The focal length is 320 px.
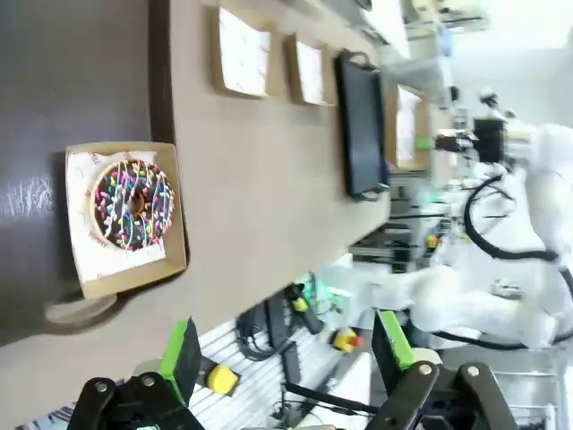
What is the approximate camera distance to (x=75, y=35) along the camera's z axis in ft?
0.84

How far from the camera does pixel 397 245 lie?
259.5cm

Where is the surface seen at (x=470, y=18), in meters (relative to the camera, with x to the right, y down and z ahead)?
(2.381, -2.595, 3.117)

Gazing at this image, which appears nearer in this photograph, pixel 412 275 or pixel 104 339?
pixel 104 339

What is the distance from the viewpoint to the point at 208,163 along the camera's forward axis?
0.43m

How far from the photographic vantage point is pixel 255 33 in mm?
491

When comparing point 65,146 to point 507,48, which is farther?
point 507,48

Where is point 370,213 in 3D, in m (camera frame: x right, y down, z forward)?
(0.242, -0.017, 0.910)

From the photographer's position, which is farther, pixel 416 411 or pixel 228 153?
pixel 228 153

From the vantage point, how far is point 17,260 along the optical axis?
0.744 feet

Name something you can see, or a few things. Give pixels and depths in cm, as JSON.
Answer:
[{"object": "boxed donut", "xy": [132, 204], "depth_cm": 29.4}]

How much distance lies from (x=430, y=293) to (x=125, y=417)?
33.68 inches

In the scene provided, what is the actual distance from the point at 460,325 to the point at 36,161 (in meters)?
0.94

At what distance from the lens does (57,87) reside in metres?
0.25

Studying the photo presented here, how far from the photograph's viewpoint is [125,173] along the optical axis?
286 mm

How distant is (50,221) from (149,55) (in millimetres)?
225

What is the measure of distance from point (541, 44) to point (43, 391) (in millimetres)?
4821

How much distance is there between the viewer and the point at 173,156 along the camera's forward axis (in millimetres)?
339
